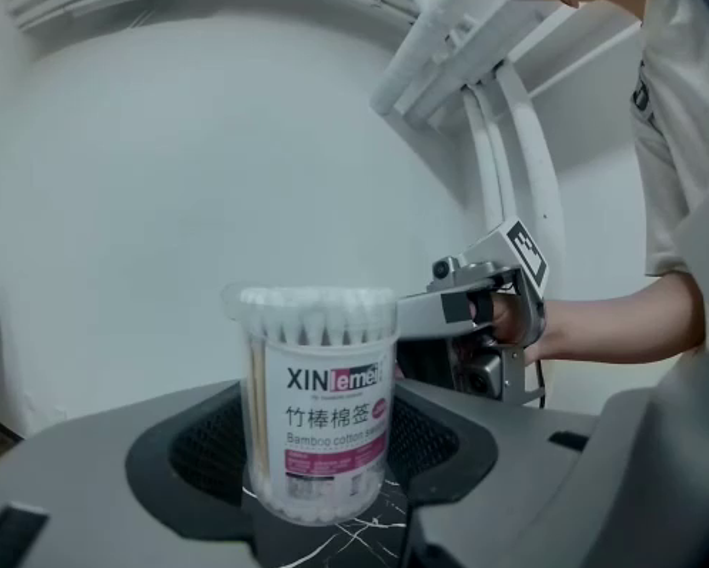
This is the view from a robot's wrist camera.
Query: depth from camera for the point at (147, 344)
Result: Roughly 0.551 metres.
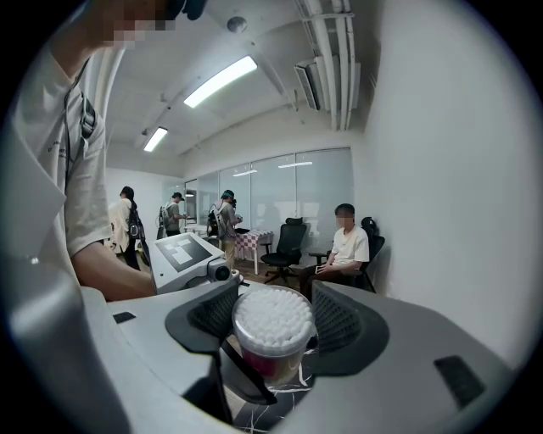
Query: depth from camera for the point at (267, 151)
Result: Roughly 2.908 metres.
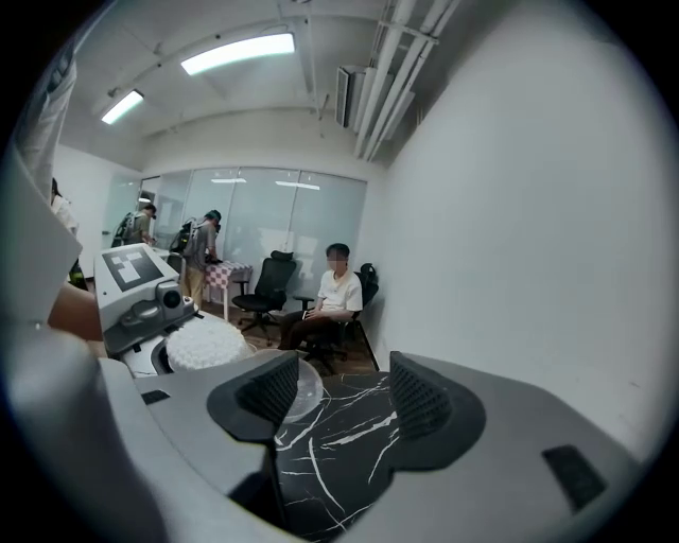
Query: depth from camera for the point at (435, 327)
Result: Roughly 0.845 metres.
